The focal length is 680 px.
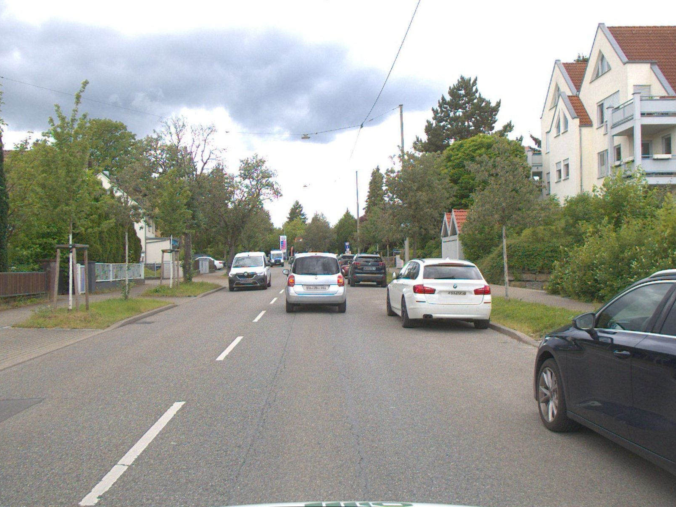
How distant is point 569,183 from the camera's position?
134 ft

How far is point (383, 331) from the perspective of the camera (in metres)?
14.1

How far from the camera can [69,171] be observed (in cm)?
1658

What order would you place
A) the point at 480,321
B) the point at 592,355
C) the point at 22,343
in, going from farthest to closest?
the point at 480,321
the point at 22,343
the point at 592,355

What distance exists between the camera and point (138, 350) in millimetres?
12004

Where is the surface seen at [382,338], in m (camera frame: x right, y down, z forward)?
(0.84, 1.52, 12.79)

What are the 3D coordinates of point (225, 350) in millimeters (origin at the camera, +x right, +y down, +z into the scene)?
(-1906, 1558, 11535)

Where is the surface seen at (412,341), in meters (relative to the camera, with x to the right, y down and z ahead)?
(1.36, 1.54, 12.54)

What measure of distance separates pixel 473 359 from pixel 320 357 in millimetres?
2335

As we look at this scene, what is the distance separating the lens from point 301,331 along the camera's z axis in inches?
544

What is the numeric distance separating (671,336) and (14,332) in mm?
13769

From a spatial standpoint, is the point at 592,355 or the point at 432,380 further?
the point at 432,380

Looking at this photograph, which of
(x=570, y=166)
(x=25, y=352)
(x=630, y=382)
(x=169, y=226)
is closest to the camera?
(x=630, y=382)

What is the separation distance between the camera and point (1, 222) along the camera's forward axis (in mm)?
20855

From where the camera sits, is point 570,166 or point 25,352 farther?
point 570,166

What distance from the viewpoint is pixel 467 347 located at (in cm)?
1180

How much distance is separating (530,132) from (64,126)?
5678 centimetres

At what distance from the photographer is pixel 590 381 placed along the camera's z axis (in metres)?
5.53

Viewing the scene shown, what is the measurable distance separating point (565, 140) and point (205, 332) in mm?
32678

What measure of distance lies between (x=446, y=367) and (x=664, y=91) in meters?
30.2

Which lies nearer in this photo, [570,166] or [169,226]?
[169,226]

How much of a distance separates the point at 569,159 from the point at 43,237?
1160 inches

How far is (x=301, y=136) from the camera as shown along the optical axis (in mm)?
42436
